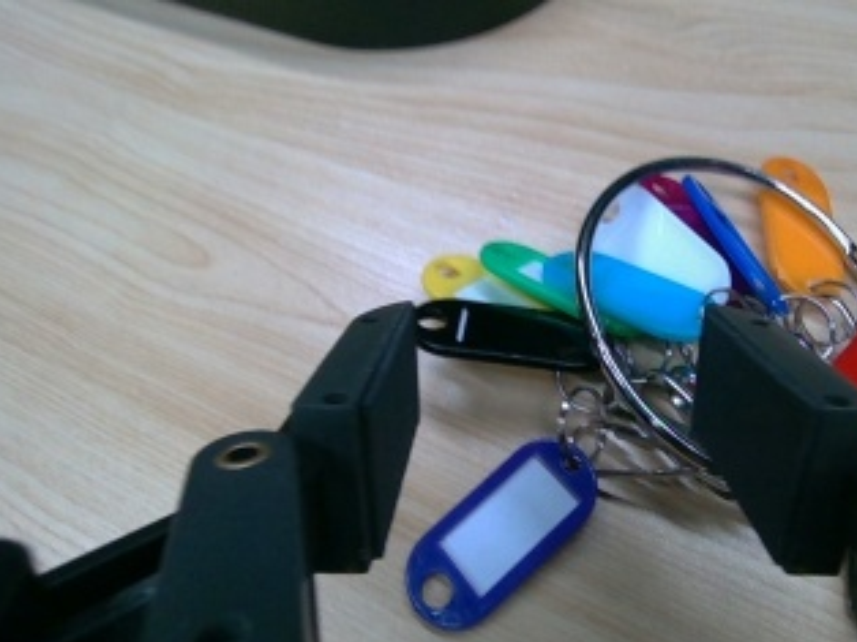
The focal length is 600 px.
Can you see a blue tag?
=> Yes.
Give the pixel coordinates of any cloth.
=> Not in frame.
